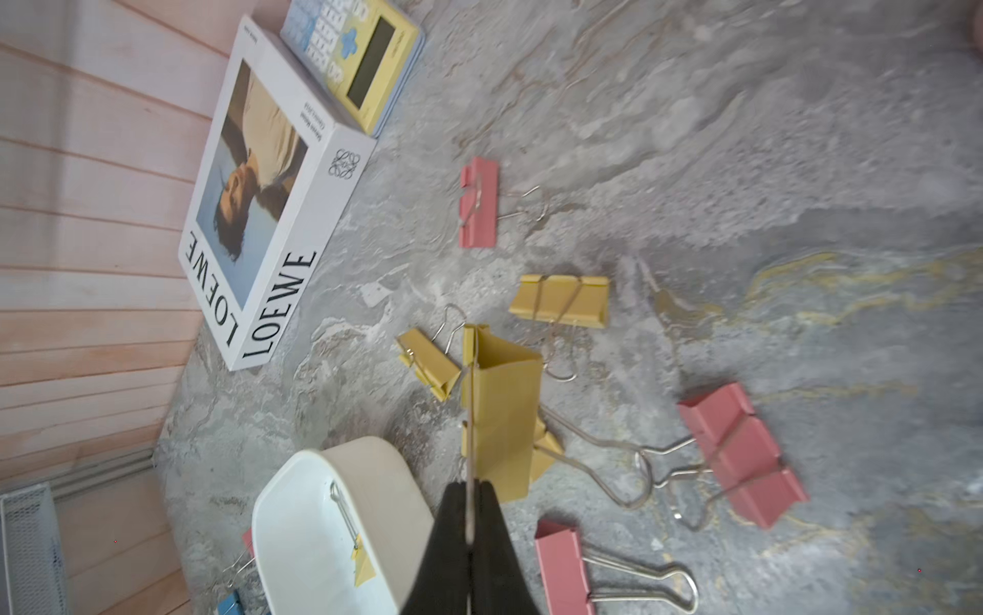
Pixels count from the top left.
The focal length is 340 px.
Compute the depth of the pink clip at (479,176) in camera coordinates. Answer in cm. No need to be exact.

21 cm

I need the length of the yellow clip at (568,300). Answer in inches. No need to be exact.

2 in

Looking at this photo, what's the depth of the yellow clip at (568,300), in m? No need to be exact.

0.19 m

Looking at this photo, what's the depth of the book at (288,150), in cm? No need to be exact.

28 cm

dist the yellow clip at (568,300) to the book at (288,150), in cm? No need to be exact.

25 cm

